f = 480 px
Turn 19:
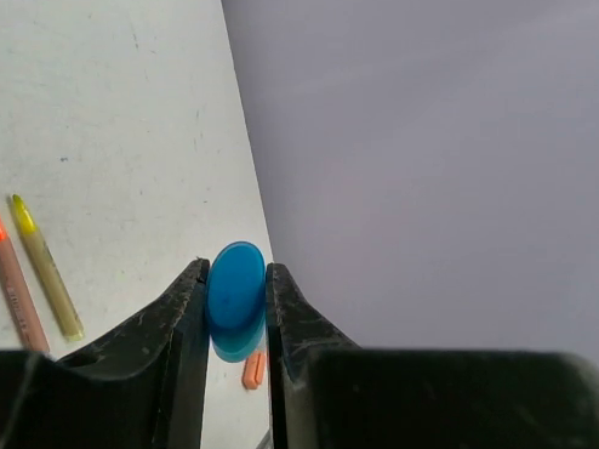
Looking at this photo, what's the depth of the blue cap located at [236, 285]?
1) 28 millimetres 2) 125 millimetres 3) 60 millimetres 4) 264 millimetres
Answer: 2) 125 millimetres
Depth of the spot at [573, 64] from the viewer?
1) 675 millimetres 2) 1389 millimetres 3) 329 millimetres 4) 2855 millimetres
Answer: 1) 675 millimetres
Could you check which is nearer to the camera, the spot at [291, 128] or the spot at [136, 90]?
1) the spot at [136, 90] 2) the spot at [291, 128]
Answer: 1) the spot at [136, 90]
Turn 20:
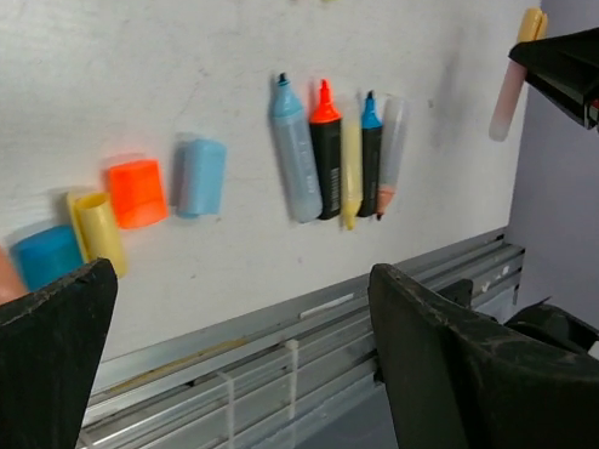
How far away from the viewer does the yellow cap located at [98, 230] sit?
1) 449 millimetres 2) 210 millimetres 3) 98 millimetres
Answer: 2) 210 millimetres
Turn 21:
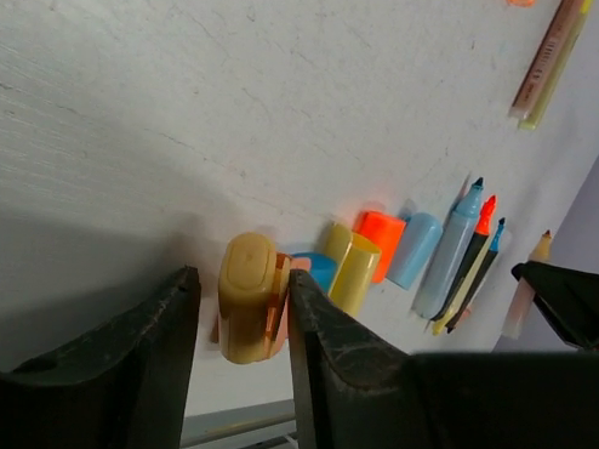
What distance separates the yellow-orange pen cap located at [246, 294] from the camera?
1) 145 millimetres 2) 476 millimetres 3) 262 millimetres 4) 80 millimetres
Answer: 1) 145 millimetres
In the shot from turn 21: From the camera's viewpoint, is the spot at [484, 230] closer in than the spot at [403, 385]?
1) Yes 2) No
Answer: 2) No
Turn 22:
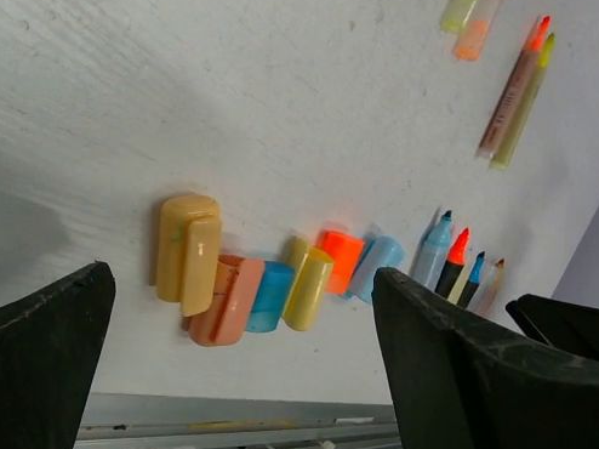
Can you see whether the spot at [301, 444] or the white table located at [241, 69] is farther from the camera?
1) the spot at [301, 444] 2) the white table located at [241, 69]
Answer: 1) the spot at [301, 444]
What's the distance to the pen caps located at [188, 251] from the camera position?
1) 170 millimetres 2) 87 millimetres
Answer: 1) 170 millimetres
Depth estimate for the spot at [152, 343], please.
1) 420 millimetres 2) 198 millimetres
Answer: 2) 198 millimetres
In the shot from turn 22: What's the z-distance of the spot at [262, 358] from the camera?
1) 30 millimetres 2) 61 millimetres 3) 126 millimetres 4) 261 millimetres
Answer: 4) 261 millimetres
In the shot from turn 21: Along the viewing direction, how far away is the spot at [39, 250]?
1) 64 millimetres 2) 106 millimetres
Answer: 2) 106 millimetres
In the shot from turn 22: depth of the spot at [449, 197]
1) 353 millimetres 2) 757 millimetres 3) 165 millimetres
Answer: 1) 353 millimetres
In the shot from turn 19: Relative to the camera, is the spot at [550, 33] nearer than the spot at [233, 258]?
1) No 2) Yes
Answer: 1) No
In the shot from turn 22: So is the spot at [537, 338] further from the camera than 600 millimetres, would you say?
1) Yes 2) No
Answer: 2) No
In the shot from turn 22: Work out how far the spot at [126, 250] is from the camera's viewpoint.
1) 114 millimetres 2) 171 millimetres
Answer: 2) 171 millimetres
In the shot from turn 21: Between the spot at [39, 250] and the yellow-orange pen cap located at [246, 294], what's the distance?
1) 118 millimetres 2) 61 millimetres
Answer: 2) 61 millimetres
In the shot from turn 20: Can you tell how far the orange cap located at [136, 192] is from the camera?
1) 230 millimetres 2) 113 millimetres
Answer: 1) 230 millimetres
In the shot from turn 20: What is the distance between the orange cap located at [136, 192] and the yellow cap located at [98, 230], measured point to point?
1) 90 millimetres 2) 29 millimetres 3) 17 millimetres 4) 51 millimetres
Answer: 2) 29 millimetres
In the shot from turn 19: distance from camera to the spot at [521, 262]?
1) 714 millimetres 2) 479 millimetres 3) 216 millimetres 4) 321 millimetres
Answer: 1) 714 millimetres
